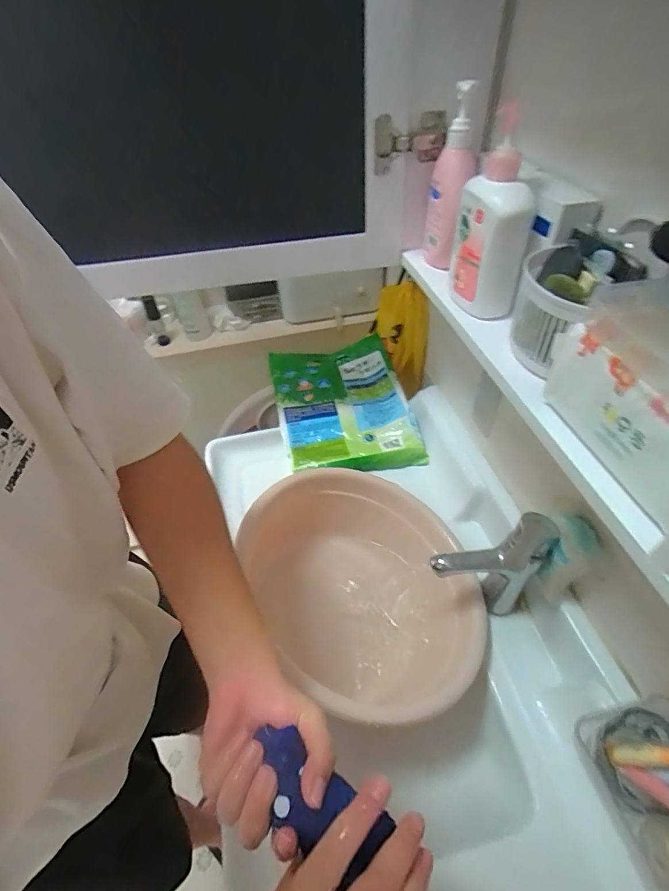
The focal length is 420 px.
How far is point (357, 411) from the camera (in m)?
0.844
